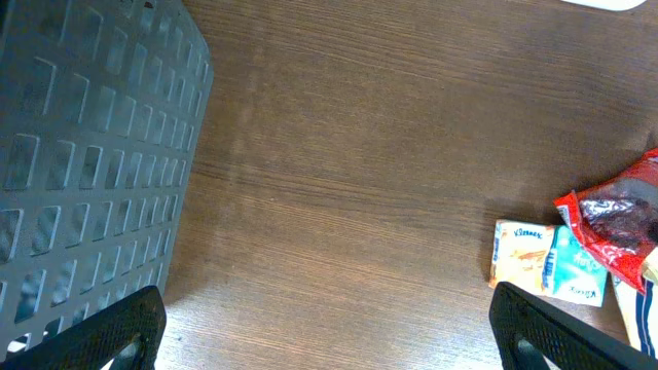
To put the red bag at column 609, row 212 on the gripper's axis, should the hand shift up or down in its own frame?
down

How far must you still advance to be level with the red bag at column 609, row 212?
about 21.2 centimeters

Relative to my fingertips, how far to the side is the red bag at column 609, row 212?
right: 27.7 centimeters

